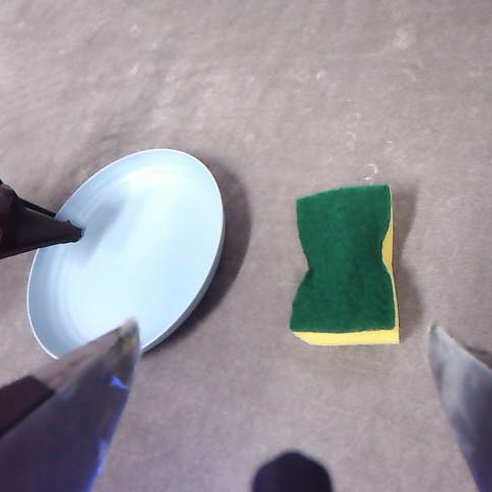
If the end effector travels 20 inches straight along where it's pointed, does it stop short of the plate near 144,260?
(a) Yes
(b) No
(b)
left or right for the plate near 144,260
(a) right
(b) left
(b)
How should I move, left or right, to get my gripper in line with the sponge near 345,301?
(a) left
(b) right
(b)
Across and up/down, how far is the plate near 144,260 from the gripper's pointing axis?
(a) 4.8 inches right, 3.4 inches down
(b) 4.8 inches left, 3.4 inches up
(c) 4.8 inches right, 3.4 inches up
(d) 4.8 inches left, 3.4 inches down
(d)
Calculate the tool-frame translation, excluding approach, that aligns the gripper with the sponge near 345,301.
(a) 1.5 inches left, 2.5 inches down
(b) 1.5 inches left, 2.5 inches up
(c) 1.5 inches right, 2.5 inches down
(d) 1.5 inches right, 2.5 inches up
(c)
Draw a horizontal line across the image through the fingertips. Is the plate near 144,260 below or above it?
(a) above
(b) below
(a)
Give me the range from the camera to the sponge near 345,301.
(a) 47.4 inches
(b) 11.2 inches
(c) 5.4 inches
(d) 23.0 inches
(b)
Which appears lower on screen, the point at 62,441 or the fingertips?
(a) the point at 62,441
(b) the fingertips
(a)
